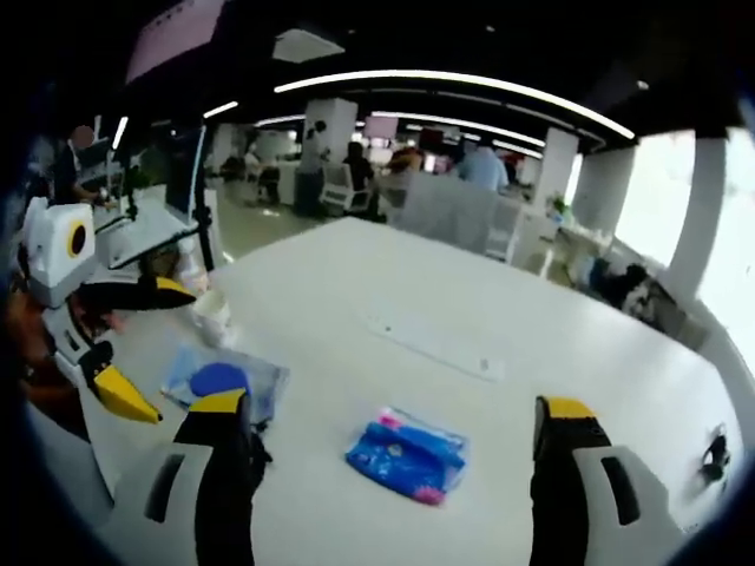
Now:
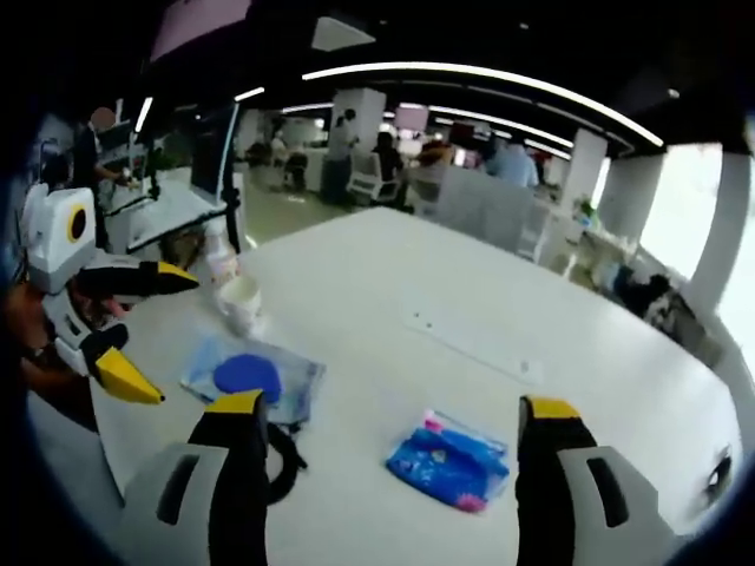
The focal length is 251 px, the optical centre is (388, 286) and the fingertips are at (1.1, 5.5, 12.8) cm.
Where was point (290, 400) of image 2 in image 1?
[257, 402]
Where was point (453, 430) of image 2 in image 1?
[411, 426]
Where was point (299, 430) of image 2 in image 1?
[265, 429]
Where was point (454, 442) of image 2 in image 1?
[409, 437]
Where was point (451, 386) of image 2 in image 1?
[409, 385]
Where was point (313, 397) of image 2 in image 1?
[277, 398]
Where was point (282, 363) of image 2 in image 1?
[251, 369]
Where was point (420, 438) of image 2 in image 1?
[374, 432]
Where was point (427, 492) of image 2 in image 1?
[385, 484]
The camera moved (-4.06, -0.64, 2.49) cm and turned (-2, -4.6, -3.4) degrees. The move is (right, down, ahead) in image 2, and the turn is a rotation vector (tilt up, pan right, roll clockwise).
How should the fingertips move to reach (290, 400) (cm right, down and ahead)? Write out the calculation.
In image 1: (257, 402)
Lens distortion: too large to triangulate
Estimated depth ~ 28.1 cm
Right of the camera ~ -12.6 cm
Down from the camera ~ 14.6 cm
From the fingertips = (right, down, depth) - fingertips = (-12.6, 14.6, 28.1) - (1.1, 5.5, 12.8) = (-13.7, 9.1, 15.3) cm
Would closing now pinch that exact spot? no
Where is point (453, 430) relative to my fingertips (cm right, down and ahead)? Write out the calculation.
In image 1: (411, 426)
Lens distortion: too large to triangulate
Estimated depth ~ 28.1 cm
Right of the camera ~ 8.5 cm
Down from the camera ~ 18.9 cm
From the fingertips = (right, down, depth) - fingertips = (8.5, 18.9, 28.1) - (1.1, 5.5, 12.8) = (7.4, 13.4, 15.3) cm
Would closing now pinch that exact spot? no
